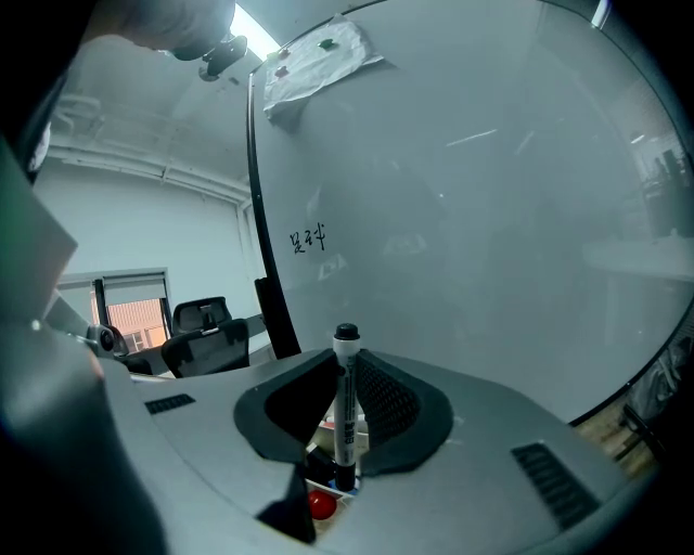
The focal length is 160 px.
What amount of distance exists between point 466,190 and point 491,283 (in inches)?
3.24

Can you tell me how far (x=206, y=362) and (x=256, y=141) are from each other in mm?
1003

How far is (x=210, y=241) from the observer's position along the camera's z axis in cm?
182.4

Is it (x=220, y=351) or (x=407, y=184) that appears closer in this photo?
(x=407, y=184)

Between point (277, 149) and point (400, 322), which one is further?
point (277, 149)

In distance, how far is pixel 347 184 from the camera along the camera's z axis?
155 millimetres

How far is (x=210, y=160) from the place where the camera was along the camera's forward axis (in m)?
1.842

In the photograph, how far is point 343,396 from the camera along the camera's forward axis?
9.7 centimetres

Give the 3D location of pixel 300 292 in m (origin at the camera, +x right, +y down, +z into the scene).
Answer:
(-0.054, 0.021, 0.190)

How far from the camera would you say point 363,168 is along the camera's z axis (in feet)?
0.480

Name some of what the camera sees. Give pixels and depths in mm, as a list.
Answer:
- whiteboard marker (344, 417): 96 mm

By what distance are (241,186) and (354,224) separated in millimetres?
2797

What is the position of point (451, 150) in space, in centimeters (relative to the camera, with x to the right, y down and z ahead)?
(9.5, -11.3, 11.2)

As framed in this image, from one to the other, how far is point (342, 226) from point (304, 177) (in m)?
0.081

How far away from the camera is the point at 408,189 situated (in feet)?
0.436

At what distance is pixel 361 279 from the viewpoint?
15.9cm

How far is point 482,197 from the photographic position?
0.108 meters

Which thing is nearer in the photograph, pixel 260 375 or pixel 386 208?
pixel 260 375
